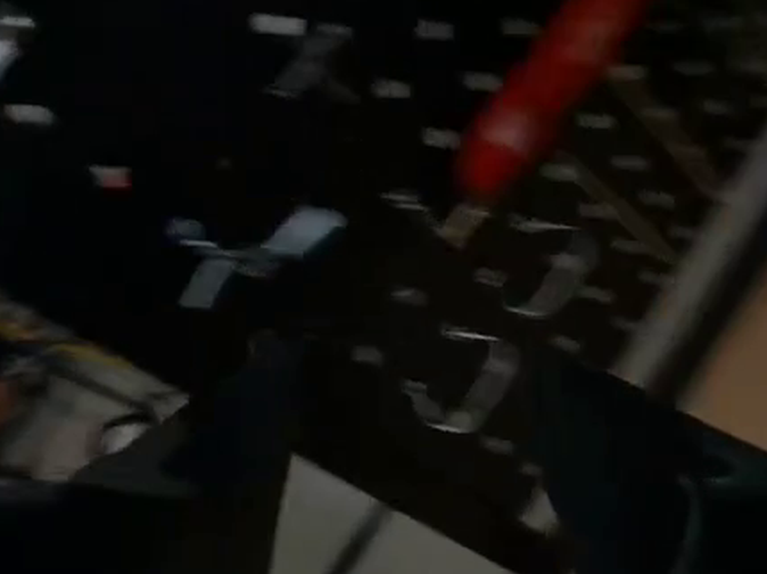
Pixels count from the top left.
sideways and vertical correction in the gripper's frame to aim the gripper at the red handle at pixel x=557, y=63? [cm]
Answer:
Right: 6.8cm / up: 5.4cm.
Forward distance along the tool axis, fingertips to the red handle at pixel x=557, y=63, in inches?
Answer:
6.0in.
